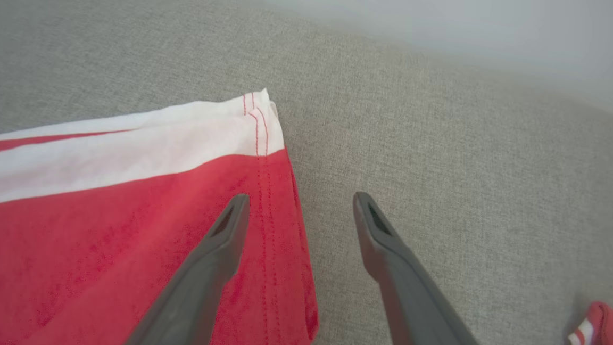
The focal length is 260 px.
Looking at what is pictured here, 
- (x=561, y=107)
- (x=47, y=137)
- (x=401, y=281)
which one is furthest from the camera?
(x=561, y=107)

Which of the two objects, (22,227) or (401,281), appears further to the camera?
(22,227)

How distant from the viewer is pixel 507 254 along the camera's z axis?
0.149 metres

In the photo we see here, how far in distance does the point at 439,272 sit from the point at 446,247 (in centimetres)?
1.6

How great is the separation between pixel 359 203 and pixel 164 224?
94 mm

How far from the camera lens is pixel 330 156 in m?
0.163

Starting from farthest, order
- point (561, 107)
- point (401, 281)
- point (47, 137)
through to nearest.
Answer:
point (561, 107) → point (47, 137) → point (401, 281)

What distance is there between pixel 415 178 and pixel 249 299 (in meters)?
0.120

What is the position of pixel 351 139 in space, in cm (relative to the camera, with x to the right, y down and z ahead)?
(2.9, -2.2, 17.0)

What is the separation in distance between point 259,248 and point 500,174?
166 millimetres

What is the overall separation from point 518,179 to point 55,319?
0.270m

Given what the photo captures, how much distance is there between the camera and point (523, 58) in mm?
332

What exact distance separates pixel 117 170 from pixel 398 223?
0.159 m

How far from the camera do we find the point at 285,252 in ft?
0.431

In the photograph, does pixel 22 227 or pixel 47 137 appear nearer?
pixel 22 227

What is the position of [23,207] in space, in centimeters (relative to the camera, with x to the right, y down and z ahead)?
(-14.2, 1.7, 12.4)

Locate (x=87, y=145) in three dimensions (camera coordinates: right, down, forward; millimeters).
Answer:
(-123, -15, 145)

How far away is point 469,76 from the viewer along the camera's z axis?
20.8 centimetres

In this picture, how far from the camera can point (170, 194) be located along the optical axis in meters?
0.135

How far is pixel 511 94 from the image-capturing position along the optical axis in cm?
20.7

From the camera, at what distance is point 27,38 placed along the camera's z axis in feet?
0.590

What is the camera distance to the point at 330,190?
15.4 centimetres

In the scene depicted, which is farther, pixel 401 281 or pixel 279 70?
pixel 279 70
